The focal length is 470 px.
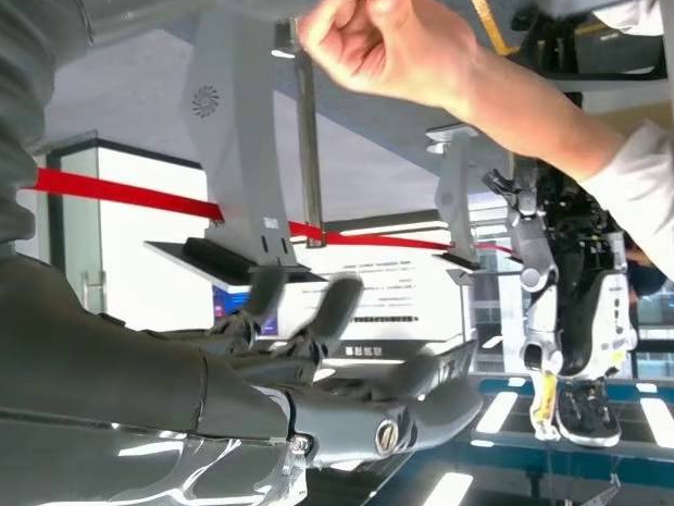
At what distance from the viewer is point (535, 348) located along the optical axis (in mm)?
1636

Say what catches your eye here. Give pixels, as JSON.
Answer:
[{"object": "fist", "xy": [388, 44]}]

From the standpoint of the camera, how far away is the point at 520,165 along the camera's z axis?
1.78 meters

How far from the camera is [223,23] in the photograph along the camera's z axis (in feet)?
4.35

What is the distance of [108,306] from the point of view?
10.300ft
